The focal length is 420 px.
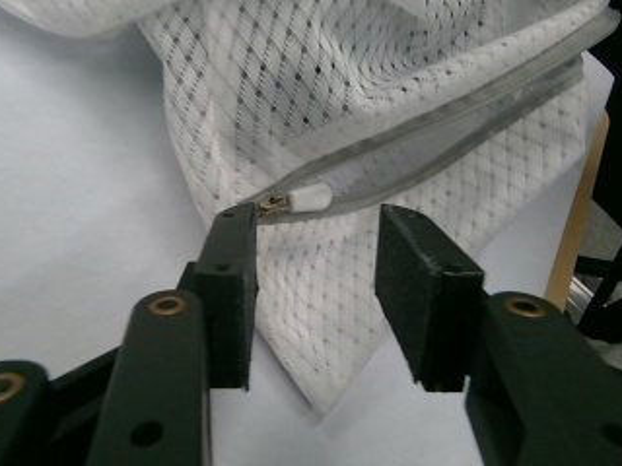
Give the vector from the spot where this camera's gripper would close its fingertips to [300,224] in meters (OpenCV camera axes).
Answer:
(-0.005, -0.005, 0.046)

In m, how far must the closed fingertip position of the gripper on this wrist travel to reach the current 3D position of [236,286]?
0.042

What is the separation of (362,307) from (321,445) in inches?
1.87

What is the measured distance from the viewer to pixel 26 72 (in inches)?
5.70

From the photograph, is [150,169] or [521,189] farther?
[521,189]

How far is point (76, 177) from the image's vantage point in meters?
0.138

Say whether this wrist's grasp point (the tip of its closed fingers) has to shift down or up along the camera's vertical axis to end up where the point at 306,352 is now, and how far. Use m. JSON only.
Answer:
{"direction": "down", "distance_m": 0.038}

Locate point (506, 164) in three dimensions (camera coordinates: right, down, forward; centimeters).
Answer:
(8.3, -3.0, 18.7)

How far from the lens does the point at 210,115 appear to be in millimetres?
140

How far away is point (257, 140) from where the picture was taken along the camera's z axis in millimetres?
144

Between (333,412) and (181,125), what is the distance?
4.32 inches

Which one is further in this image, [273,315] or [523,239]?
[523,239]

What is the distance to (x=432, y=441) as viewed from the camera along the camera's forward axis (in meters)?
0.157

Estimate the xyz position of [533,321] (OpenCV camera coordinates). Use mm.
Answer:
(35, 14, 70)

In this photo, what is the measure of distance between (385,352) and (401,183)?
0.069 meters

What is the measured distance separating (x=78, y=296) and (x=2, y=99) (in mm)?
76

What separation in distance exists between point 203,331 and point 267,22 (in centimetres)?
11.2

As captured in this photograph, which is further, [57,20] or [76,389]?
[57,20]

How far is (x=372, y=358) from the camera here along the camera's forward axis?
16.0cm

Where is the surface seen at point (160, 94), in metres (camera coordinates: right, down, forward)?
(-0.061, -0.056, 0.166)

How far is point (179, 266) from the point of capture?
142 millimetres

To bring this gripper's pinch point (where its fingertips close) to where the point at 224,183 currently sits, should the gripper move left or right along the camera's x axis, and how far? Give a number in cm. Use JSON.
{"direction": "left", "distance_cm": 2.9}

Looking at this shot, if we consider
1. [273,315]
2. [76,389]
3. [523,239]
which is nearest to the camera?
[76,389]

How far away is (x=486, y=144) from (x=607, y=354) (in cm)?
15.6

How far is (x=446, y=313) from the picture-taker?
7.7cm

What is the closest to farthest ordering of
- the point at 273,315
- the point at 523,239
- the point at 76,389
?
the point at 76,389, the point at 273,315, the point at 523,239

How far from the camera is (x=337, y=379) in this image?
5.63 inches
